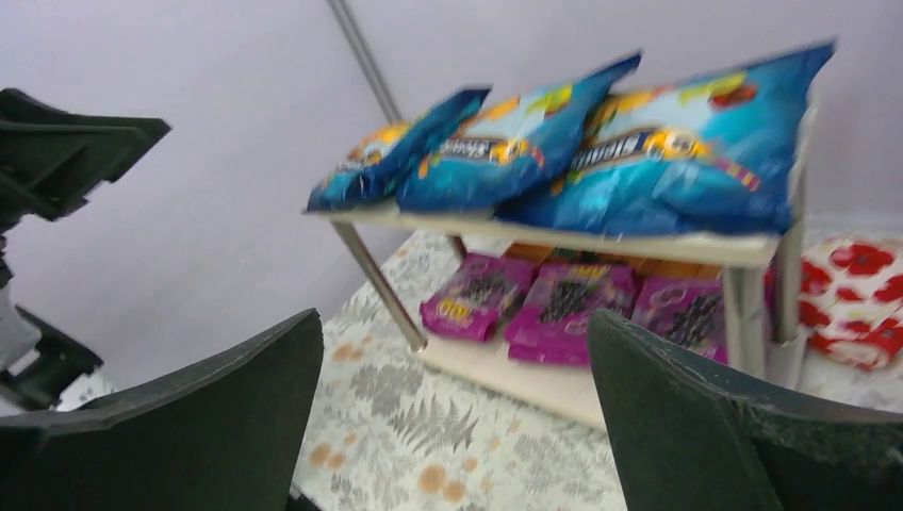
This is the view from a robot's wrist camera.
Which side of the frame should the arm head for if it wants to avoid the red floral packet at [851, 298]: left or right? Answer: Left
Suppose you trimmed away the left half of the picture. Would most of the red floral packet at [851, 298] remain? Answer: Yes
